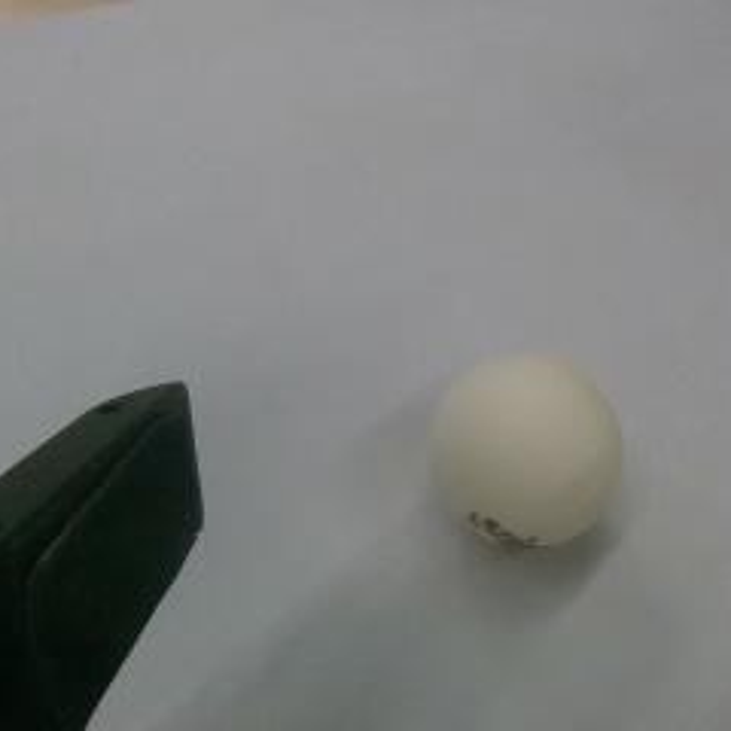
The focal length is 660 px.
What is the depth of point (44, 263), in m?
0.191
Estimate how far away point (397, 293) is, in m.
0.200
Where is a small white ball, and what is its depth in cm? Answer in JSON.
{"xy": [525, 449], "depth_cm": 12.3}
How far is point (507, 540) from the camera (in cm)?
12.8
